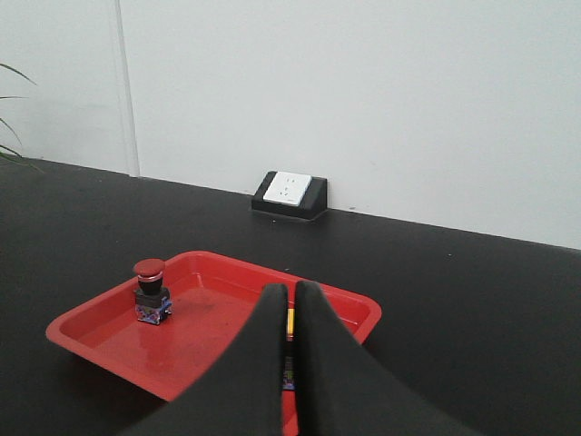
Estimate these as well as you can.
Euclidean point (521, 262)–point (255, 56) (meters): 0.664
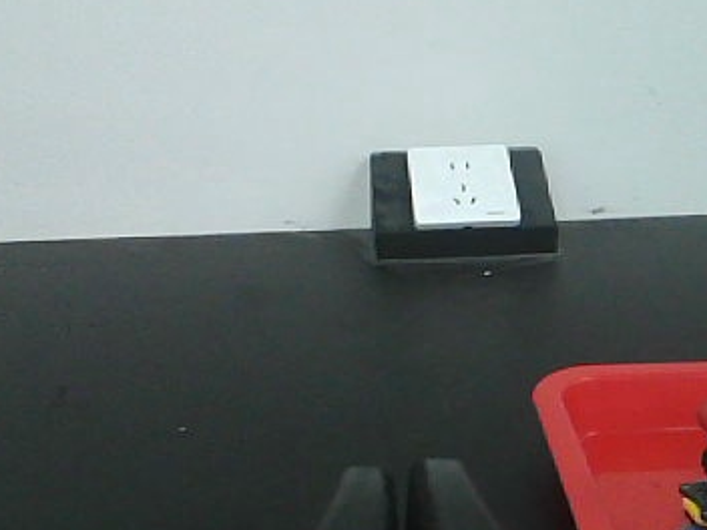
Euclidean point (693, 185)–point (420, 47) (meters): 0.275
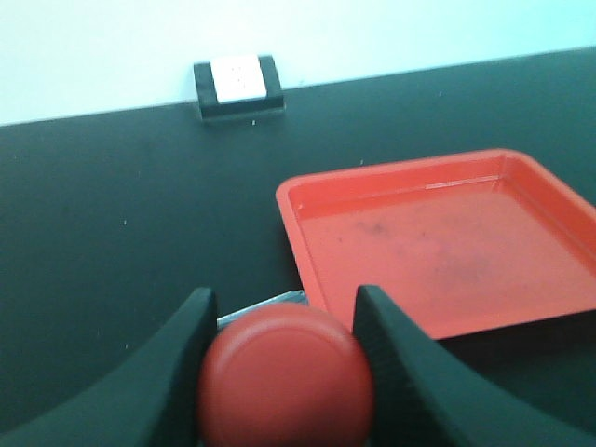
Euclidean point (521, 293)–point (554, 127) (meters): 0.399
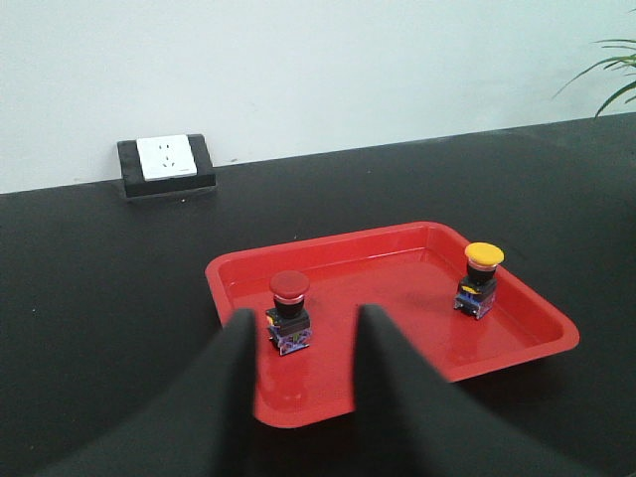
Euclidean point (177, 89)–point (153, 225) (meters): 0.261
